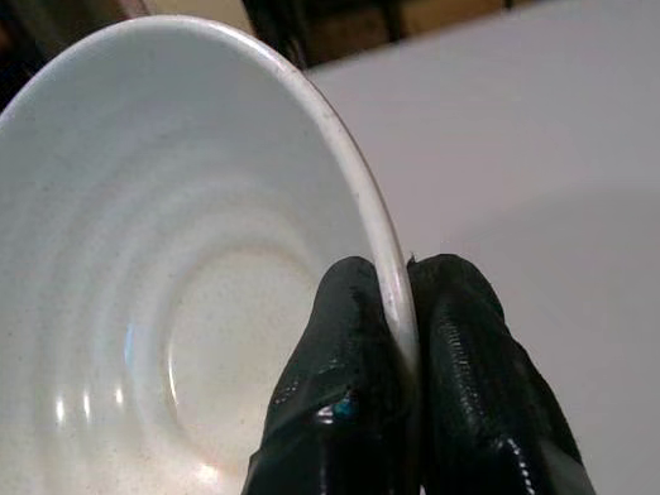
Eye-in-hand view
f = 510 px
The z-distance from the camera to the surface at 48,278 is 17 cm.
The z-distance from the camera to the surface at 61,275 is 17 cm.
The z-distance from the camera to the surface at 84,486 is 15 cm.
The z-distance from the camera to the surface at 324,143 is 9 cm.
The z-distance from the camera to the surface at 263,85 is 10 cm.
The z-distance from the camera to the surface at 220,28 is 10 cm.
